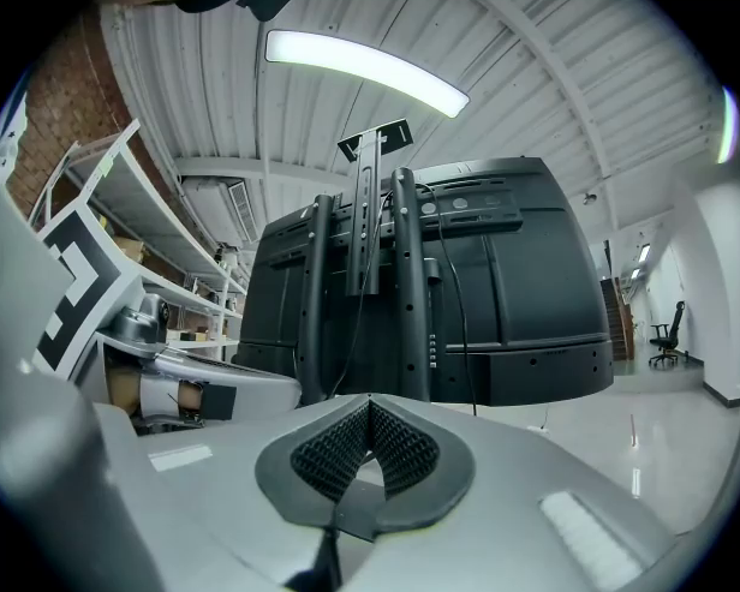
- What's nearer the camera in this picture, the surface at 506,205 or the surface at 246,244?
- the surface at 506,205
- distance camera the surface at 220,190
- ~1515 millimeters
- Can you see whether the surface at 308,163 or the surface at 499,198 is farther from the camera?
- the surface at 308,163
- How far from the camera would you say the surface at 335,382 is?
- ~377 millimeters
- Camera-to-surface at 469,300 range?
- ~346 millimeters
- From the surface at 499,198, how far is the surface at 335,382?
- ~515 millimeters
